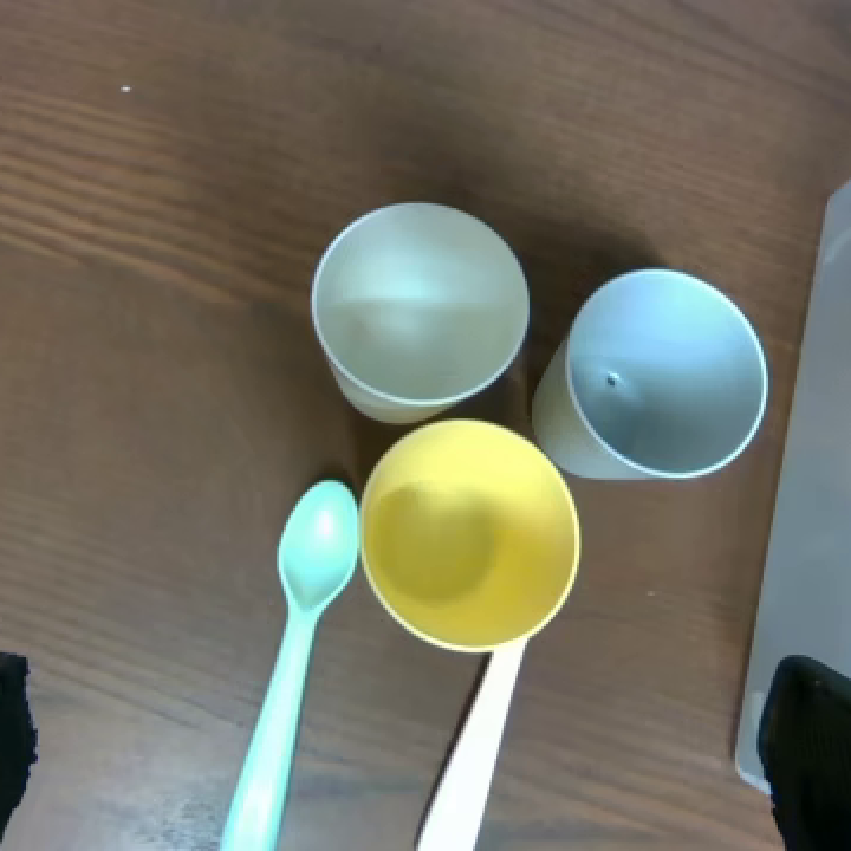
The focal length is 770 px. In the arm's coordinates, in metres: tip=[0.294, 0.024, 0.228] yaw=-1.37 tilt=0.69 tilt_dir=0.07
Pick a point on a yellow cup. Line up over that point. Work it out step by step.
Yellow cup: at (466, 507)
Spot straight below the gripper: (319, 633)
Offset right in the image ~ 0.062 m
Offset up in the image ~ 0.055 m
Image right, in the arm's axes = (cos(yaw), sin(yaw)) = (cos(-1.37), sin(-1.37)) = (0.199, -0.980)
Image up, in the arm's axes = (-sin(yaw), cos(yaw)) = (0.980, 0.199)
Move = offset right * image right + offset up * image up = 0.062 * (0.199, -0.980) + 0.055 * (0.980, 0.199) = (0.066, -0.050) m
Goal = tip + move = (0.294, 0.024) + (0.066, -0.050) = (0.360, -0.026) m
Distance to move = sqrt(0.066**2 + (-0.050)**2) = 0.083 m
Already lined up (within 0.02 m)? 0.083 >= 0.02, so no
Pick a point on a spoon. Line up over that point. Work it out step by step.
Spoon: at (320, 540)
Spot straight below the gripper: (319, 633)
Offset right in the image ~ -0.001 m
Offset up in the image ~ 0.039 m
Image right, in the arm's axes = (cos(yaw), sin(yaw)) = (cos(-1.37), sin(-1.37)) = (0.199, -0.980)
Image up, in the arm's axes = (-sin(yaw), cos(yaw)) = (0.980, 0.199)
Move = offset right * image right + offset up * image up = -0.001 * (0.199, -0.980) + 0.039 * (0.980, 0.199) = (0.038, 0.009) m
Goal = tip + move = (0.294, 0.024) + (0.038, 0.009) = (0.332, 0.033) m
Distance to move = sqrt(0.038**2 + 0.009**2) = 0.039 m
Already lined up (within 0.02 m)? 0.039 >= 0.02, so no
